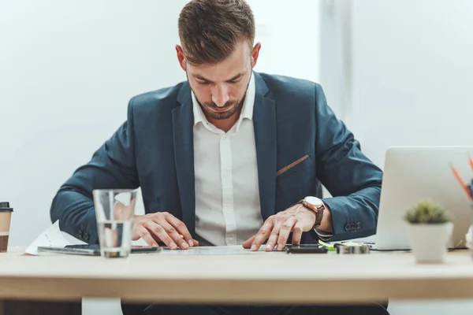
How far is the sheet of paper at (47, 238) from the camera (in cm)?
152.1
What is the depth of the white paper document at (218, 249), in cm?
138.5
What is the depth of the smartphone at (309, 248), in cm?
129.2
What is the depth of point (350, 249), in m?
1.278
